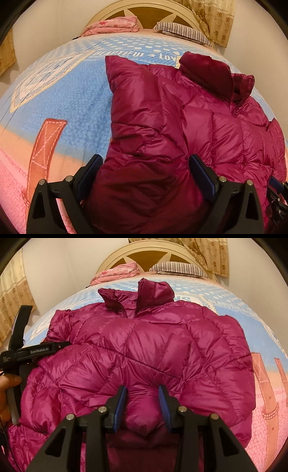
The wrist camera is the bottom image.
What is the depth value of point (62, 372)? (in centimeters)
Around 11.9 centimeters

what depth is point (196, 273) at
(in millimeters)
Around 775 millimeters

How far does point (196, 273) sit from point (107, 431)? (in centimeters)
Around 134.5 centimeters

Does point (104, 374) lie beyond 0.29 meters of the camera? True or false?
False

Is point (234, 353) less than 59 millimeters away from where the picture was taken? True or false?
False

